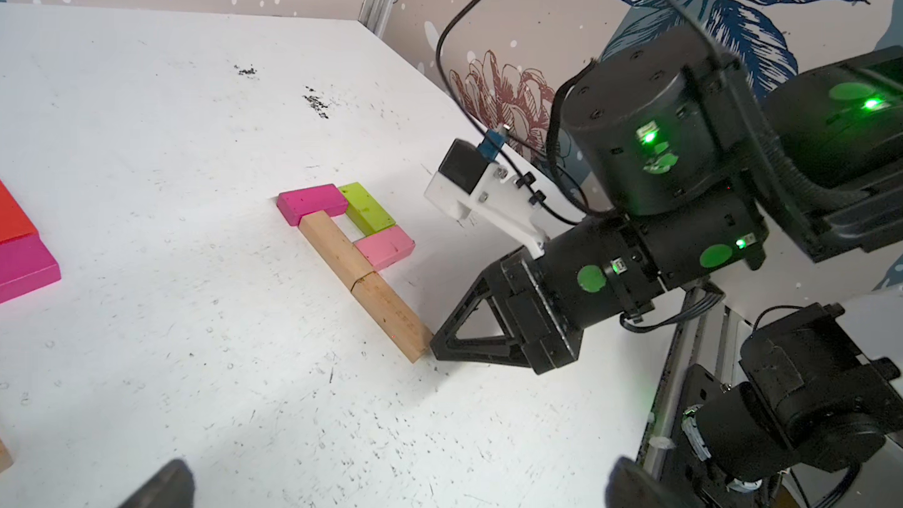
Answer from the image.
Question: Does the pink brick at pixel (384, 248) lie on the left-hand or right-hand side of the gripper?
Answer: Pretty sure it's left.

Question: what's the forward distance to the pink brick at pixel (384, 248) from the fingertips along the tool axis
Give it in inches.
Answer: Close to 11.0 in.

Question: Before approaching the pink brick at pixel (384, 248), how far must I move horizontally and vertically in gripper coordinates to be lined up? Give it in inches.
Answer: Move the gripper 0.4 in to the left and 3.7 in down.

